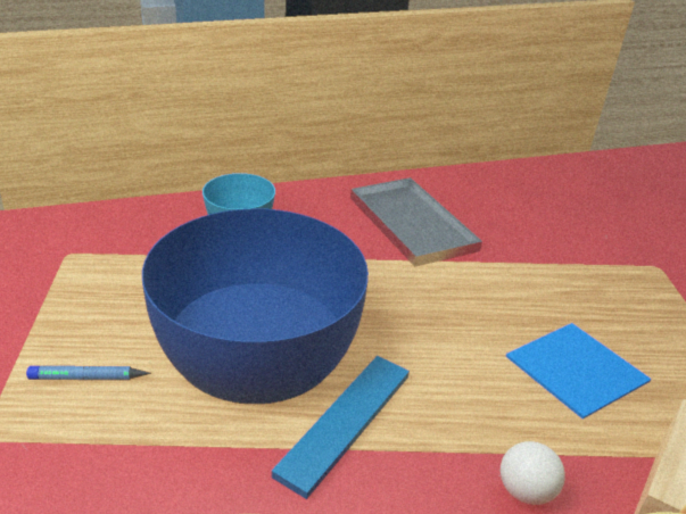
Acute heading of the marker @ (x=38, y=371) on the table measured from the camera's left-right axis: 5 degrees
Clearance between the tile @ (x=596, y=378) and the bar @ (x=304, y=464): 8.8 centimetres
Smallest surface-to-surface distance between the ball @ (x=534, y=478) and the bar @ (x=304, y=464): 9.5 centimetres
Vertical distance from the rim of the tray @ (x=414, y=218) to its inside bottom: 0.9 centimetres
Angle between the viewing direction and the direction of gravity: 55 degrees
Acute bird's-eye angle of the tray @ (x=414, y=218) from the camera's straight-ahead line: 29 degrees
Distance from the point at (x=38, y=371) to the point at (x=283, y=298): 21.4 centimetres
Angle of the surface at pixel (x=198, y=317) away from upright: 90 degrees
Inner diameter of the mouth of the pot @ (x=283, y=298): 17.1 centimetres
